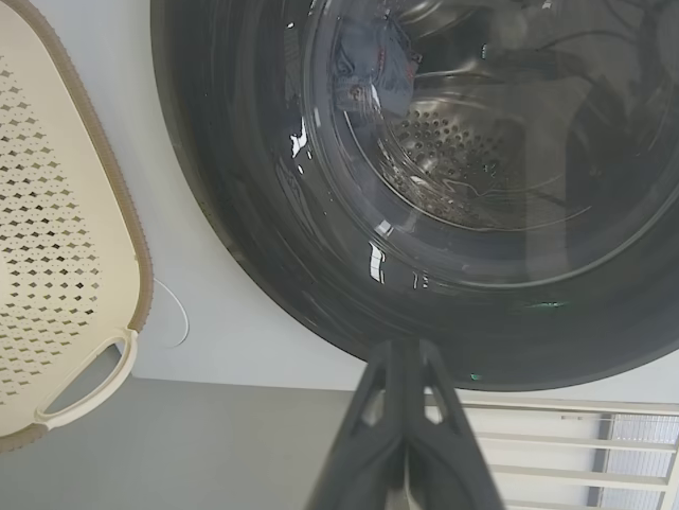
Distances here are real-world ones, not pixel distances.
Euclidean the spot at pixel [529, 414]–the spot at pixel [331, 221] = 34.5 centimetres
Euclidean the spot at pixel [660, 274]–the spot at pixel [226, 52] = 34.3 centimetres
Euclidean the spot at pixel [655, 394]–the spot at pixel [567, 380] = 12.2 centimetres
